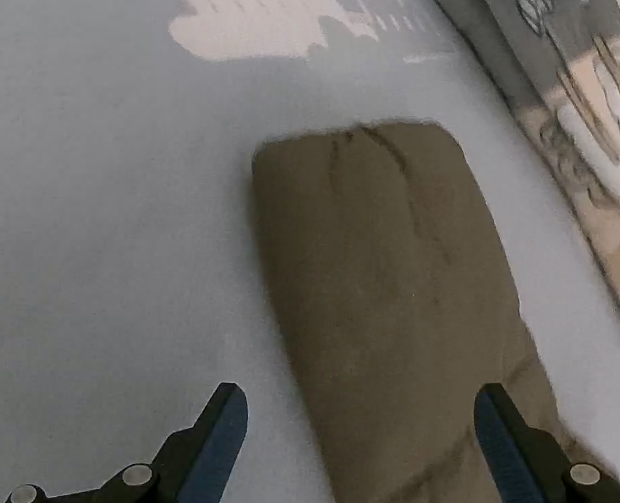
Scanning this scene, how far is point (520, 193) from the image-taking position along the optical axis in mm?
296

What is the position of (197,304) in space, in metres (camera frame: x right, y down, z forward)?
(-0.040, 0.018, 0.147)

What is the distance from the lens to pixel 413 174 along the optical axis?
7.15 inches

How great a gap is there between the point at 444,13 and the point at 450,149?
208 millimetres

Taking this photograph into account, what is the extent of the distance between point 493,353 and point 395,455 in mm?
71

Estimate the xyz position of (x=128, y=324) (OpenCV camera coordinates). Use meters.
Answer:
(-0.062, 0.023, 0.132)

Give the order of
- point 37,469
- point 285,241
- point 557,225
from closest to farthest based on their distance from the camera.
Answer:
point 37,469 < point 285,241 < point 557,225

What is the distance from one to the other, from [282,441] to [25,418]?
92 millimetres

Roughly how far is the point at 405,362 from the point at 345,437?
1.39 inches

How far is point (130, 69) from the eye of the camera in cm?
16.0

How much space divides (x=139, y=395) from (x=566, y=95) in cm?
35.5

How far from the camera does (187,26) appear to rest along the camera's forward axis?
0.600 ft

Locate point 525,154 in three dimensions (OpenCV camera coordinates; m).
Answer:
(0.181, -0.086, 0.322)

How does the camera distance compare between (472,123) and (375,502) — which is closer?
(375,502)

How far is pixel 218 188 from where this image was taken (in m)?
0.17

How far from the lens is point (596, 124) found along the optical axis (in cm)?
28.7

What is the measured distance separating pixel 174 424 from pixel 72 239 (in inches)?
2.81

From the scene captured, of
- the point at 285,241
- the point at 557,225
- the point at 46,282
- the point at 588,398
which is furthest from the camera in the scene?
the point at 557,225

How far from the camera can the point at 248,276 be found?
0.530ft

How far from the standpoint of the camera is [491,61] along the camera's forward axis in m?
0.31

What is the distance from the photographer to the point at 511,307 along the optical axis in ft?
0.64

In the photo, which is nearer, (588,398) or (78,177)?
(78,177)

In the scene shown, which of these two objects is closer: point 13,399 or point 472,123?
point 13,399
